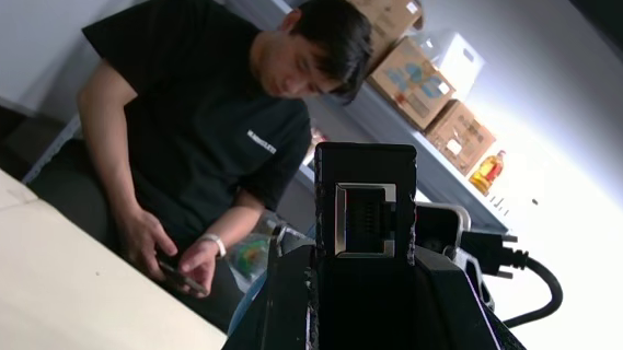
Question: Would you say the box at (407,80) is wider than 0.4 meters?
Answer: No

